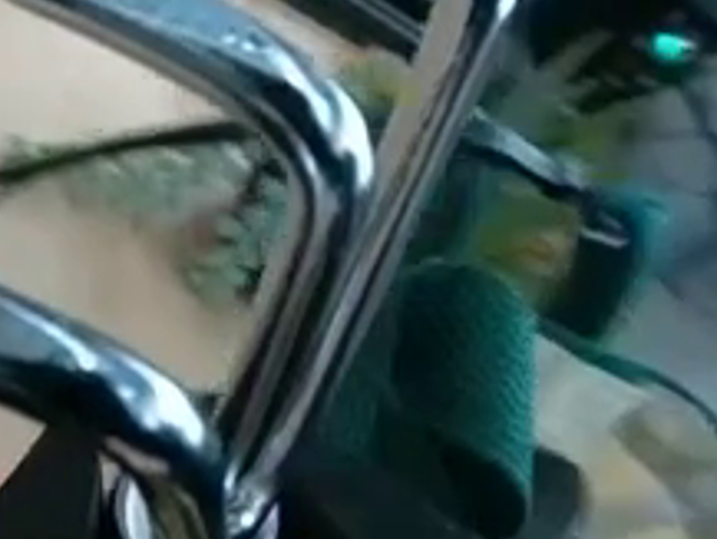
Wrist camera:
Calculate the distance from pixel (189, 434) to pixel (11, 329). Use cm. Reply in plain English. -> Straight line: 1.5 centimeters.
Which has the lower depth value, pixel (593, 104) or pixel (308, 216)? Reply in plain English. -> Pixel (308, 216) is closest.
dist pixel (150, 431) to pixel (4, 338) (cm)? Reply in plain English. -> roughly 1.2 centimeters
I want to know how far pixel (328, 534) is from the camera. Use cm. Reply in plain English. -> I'd estimate 8.2 centimeters.
